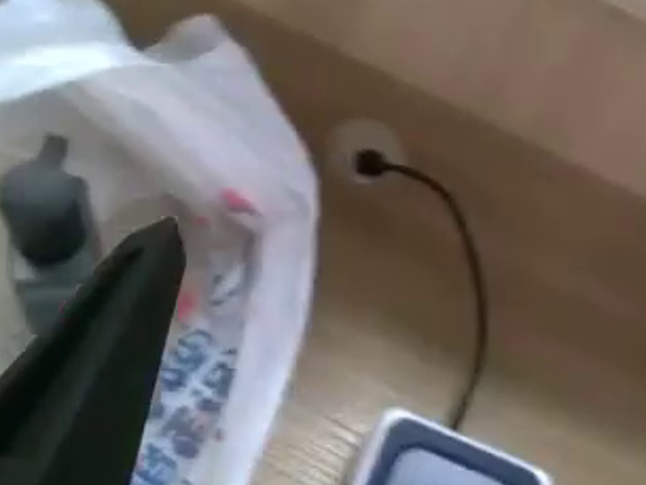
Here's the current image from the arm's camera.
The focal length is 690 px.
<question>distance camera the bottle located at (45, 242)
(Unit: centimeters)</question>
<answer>Maybe 33 centimeters.</answer>
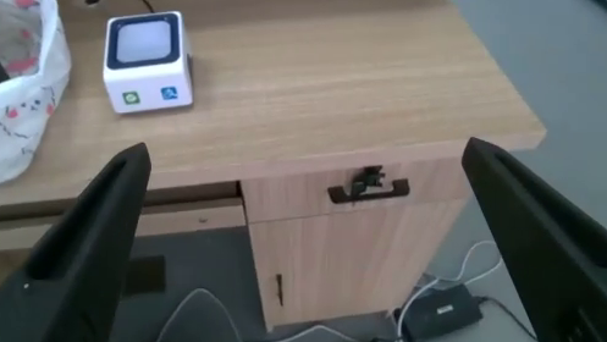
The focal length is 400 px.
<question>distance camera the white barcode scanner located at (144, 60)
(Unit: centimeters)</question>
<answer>Maybe 45 centimeters.</answer>
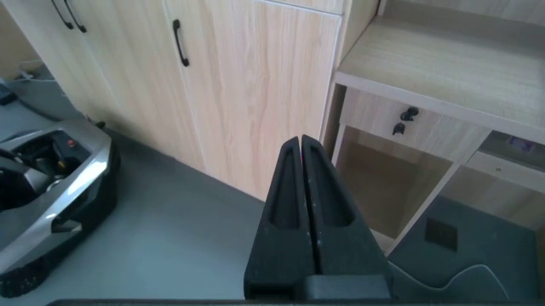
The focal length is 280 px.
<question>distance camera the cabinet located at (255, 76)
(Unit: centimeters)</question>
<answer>Maybe 69 centimeters.</answer>
